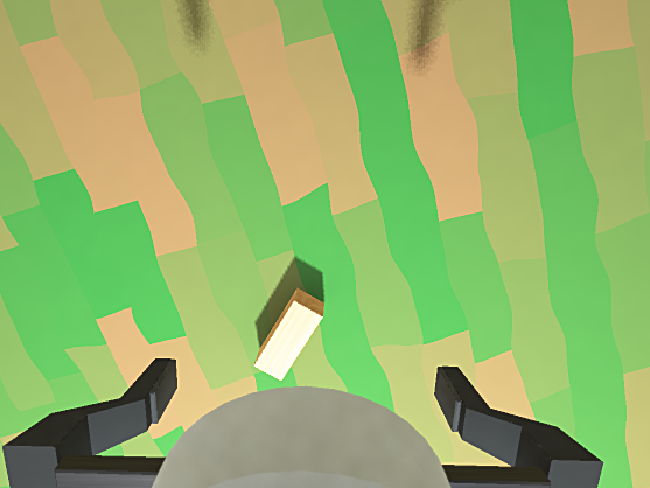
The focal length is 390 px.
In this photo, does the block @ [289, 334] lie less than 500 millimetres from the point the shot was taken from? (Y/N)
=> Y.
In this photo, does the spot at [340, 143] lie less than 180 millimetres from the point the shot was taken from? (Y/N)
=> N.
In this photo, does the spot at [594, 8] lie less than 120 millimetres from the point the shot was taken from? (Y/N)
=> N.
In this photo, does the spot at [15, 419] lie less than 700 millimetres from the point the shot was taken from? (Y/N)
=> Y.
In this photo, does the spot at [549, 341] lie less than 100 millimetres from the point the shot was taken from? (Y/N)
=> N.
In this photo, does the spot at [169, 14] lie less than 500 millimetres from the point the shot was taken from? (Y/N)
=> Y.
